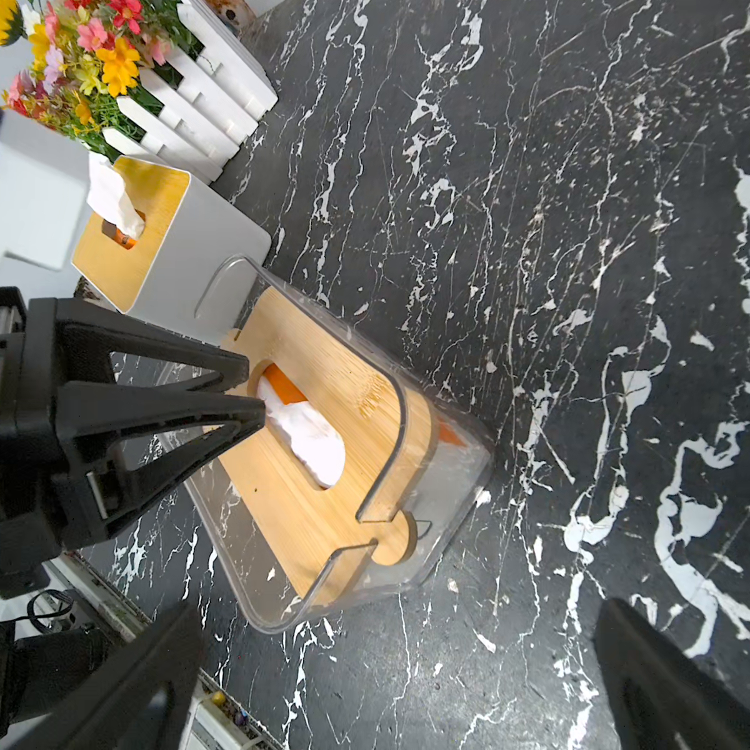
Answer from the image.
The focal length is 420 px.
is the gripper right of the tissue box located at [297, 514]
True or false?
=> true
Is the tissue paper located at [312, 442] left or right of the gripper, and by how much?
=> left 4.9 cm
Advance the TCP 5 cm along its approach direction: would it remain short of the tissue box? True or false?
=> true
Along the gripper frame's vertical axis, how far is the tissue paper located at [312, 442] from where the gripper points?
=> down 4.1 cm
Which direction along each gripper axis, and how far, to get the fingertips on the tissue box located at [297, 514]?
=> left 5.6 cm, down 7.1 cm and forward 10.7 cm
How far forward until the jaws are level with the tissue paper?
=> ~12.5 cm
